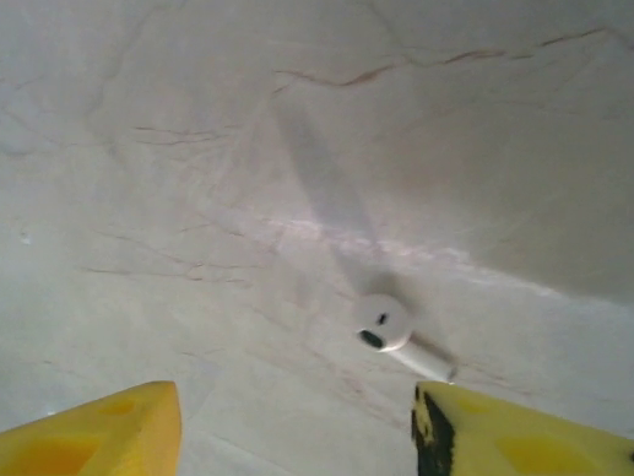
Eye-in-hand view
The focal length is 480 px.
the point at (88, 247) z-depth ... 17.7 cm
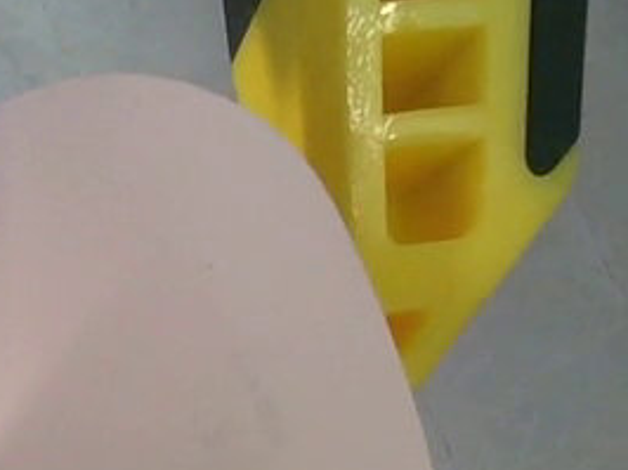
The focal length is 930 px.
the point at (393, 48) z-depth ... 9.6 cm
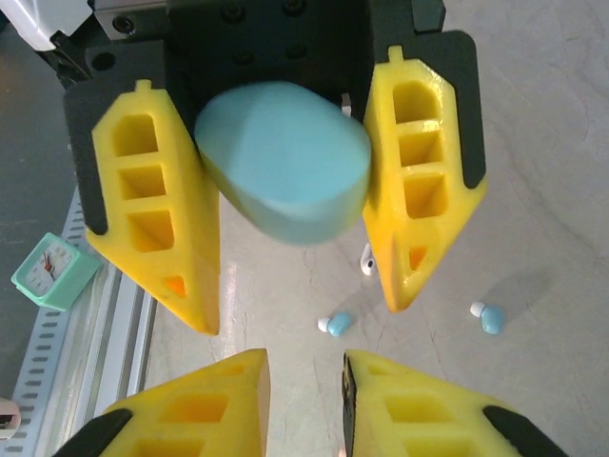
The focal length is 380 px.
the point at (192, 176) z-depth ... 10.0 cm
